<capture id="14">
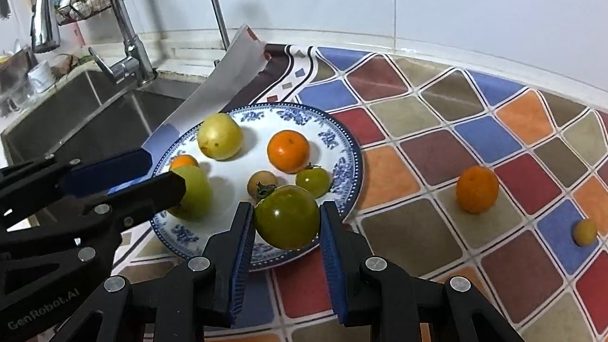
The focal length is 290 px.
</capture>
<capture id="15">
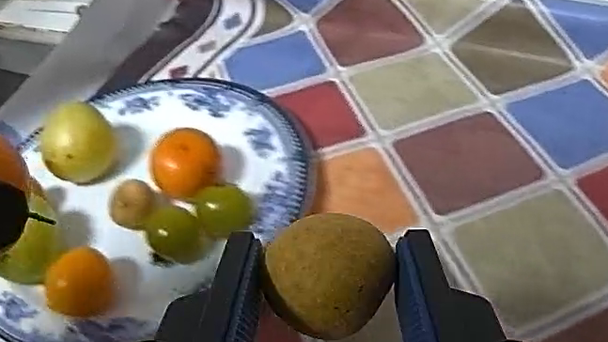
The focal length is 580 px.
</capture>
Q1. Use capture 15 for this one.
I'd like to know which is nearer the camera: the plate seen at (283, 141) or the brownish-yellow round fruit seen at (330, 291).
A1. the brownish-yellow round fruit

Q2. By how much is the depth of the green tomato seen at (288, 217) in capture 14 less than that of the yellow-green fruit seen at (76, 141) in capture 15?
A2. 21.0 centimeters

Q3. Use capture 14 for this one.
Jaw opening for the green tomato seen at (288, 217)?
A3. approx. 2.6 centimeters

